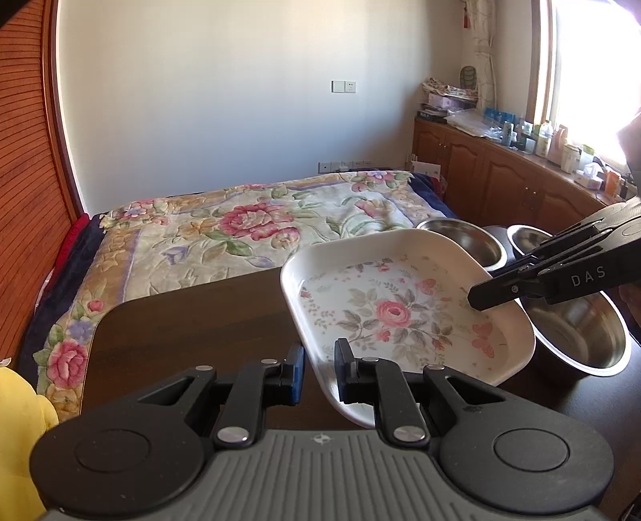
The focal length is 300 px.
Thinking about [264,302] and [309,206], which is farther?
[309,206]

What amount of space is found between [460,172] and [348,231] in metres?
1.191

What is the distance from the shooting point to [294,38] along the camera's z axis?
1435 millimetres

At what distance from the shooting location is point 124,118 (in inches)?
54.70

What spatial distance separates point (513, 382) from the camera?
237 mm

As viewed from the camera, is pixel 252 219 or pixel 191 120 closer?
pixel 252 219

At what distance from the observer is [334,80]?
1681 millimetres

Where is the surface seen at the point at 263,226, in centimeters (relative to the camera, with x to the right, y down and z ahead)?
(-20.5, -18.0, 100.5)

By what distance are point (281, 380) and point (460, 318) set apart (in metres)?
0.150

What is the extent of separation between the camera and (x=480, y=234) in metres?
0.378

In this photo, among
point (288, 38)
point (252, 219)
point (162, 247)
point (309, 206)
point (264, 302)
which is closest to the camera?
point (264, 302)

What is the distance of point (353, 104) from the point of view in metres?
1.820

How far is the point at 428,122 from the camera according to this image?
6.047 feet

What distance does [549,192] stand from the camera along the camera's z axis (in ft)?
3.563

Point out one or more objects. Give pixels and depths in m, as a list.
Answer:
- floral quilt (248, 224): 1.009 m
- dark table (192, 320): 0.302 m

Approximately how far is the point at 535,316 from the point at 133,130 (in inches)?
84.03

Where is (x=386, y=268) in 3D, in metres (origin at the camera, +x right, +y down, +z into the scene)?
(0.050, -0.008, 0.231)

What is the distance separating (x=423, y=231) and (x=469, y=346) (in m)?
0.105
